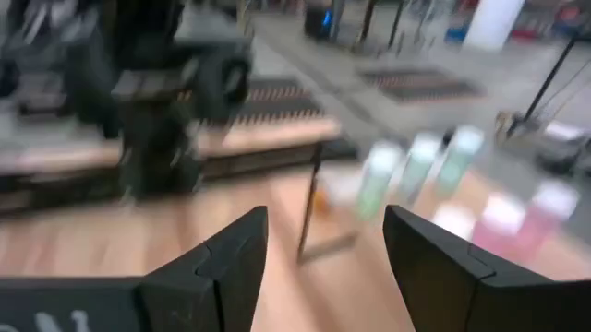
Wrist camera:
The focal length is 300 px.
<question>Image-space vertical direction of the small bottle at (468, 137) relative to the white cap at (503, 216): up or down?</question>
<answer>up</answer>
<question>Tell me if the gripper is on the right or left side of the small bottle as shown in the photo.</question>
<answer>left</answer>
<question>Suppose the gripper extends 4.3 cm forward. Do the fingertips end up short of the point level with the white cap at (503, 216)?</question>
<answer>yes</answer>
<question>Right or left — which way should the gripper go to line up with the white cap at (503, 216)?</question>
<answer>right</answer>
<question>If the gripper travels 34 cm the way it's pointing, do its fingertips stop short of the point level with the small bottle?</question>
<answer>no</answer>
